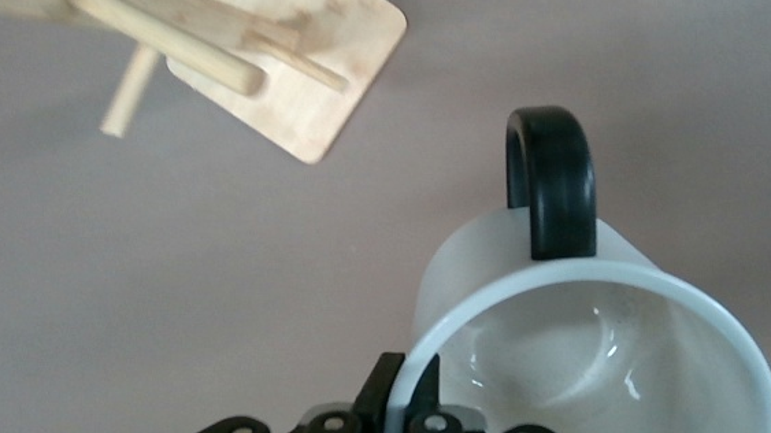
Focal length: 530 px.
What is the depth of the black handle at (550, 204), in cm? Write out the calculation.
True size ≈ 3.7 cm
Endpoints: (548, 107), (552, 257)
Size in the image = √((552 - 548)² + (257 - 107)²) = 150 px
Depth = focal length × true size / size in the image = 530 × 3.7 / 150 = 13.1 cm
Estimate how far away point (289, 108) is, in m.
0.480
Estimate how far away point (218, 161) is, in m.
0.499
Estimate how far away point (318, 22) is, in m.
0.463
